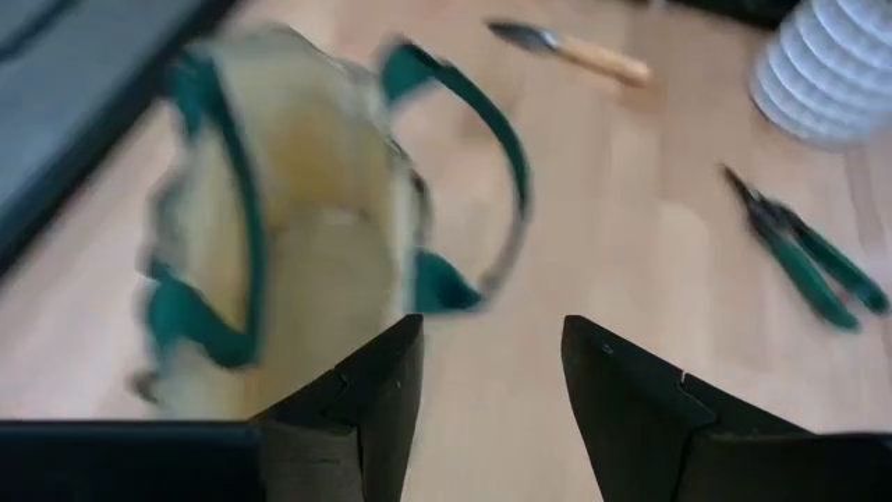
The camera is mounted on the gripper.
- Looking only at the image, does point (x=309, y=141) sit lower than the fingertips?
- No.
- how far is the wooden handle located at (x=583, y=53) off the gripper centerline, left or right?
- Right 123mm.
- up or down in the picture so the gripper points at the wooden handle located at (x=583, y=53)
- Up.
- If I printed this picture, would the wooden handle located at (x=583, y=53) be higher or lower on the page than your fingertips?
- Higher.
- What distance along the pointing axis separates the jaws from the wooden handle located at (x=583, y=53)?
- 402mm.
